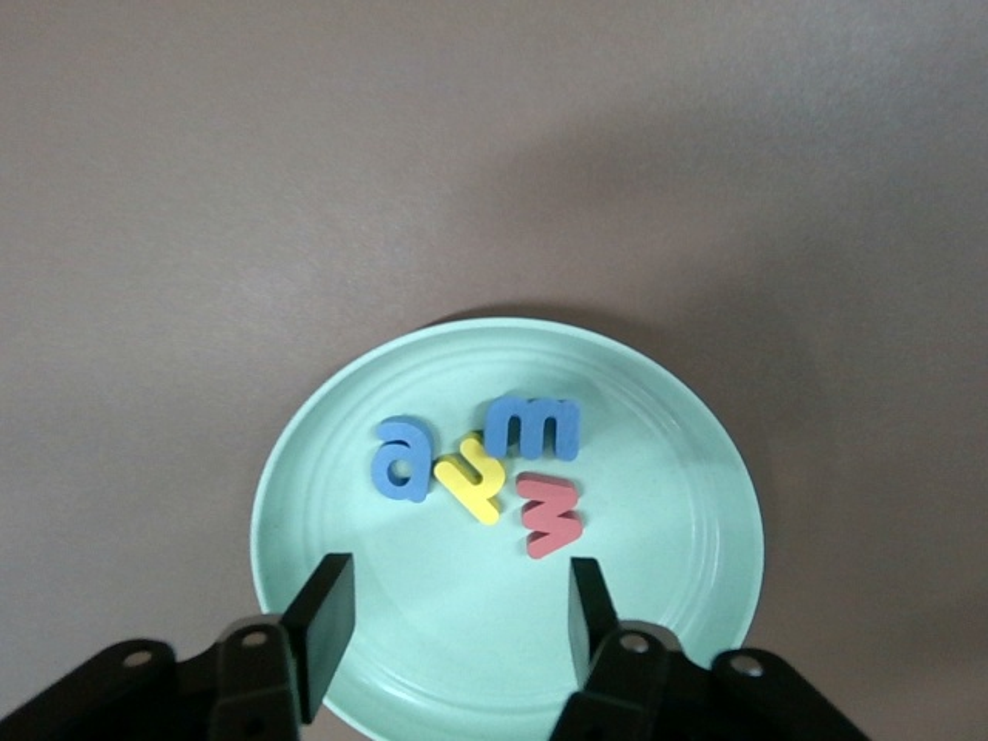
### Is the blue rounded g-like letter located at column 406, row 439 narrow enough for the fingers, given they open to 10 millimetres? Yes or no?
no

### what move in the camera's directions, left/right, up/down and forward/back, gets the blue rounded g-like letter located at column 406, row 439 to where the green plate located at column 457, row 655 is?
right by 18 millimetres, down by 100 millimetres, forward by 30 millimetres

